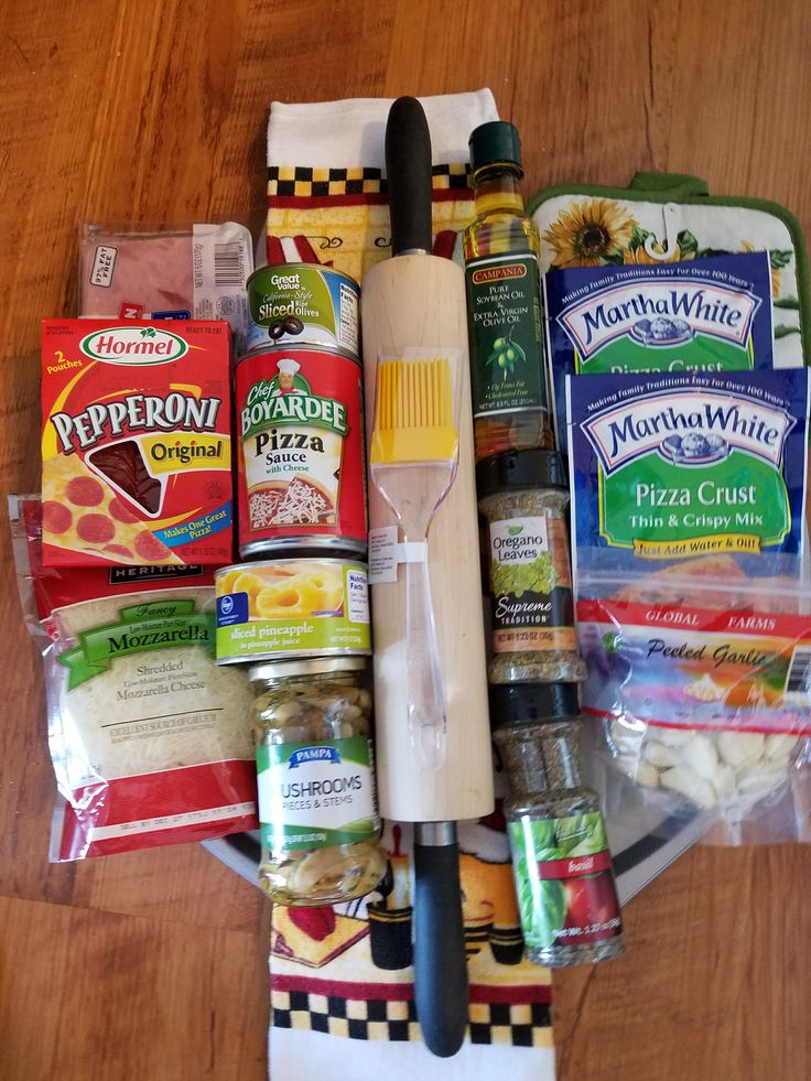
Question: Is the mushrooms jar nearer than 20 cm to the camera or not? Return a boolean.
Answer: false

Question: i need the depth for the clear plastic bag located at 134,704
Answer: approx. 59.3 cm

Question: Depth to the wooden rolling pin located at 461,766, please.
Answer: approx. 56.4 cm

